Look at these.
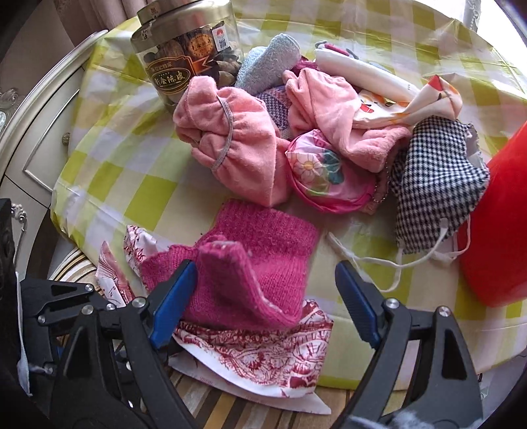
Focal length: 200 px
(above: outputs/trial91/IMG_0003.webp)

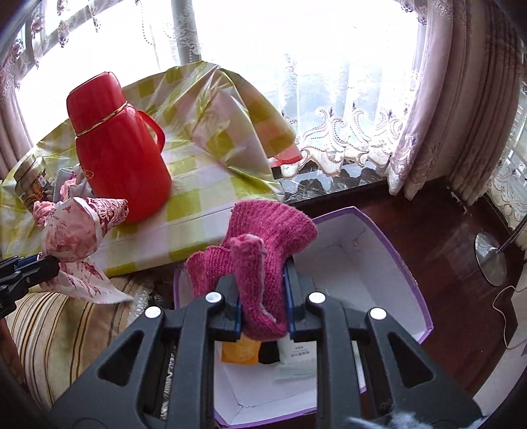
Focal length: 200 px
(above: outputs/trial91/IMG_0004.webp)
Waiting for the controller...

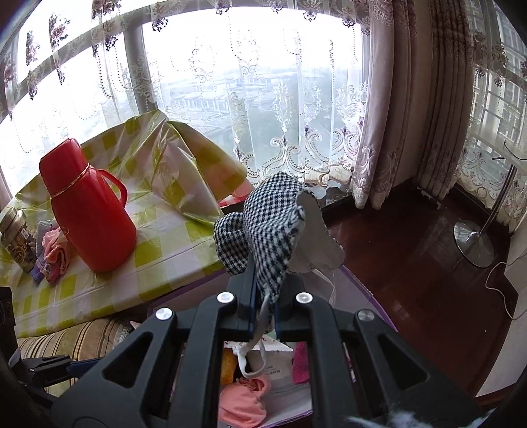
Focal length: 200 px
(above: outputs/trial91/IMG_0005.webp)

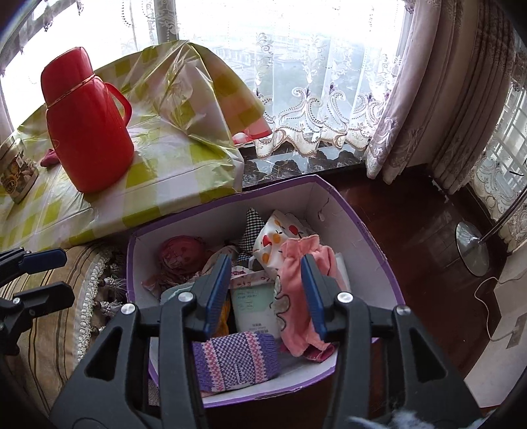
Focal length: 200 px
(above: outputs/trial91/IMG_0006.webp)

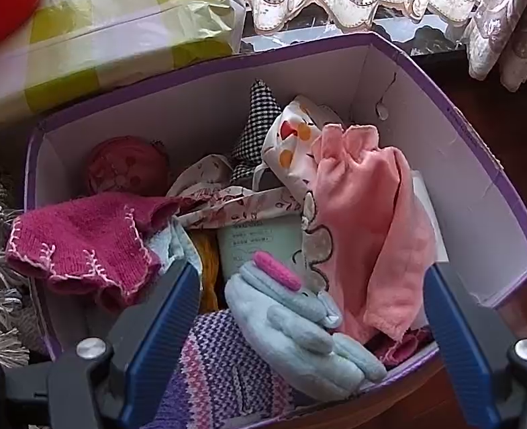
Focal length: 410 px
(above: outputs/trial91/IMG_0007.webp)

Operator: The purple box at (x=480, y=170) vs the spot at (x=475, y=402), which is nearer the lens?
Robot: spot at (x=475, y=402)
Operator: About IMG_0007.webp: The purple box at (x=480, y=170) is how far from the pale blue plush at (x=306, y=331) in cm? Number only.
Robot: 19.0
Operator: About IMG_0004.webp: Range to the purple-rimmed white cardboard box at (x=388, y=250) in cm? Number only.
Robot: 26.1
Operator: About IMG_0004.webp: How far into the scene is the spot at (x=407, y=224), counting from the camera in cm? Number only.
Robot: 99.1
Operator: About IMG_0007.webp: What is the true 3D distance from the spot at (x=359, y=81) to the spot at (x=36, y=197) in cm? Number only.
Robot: 29.9
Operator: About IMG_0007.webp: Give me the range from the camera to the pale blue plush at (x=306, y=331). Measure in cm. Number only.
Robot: 17.9
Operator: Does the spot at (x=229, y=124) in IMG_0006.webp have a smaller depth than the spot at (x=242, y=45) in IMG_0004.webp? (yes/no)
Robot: Yes.
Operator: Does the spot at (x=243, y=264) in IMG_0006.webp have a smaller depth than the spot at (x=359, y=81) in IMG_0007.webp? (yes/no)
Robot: Yes.
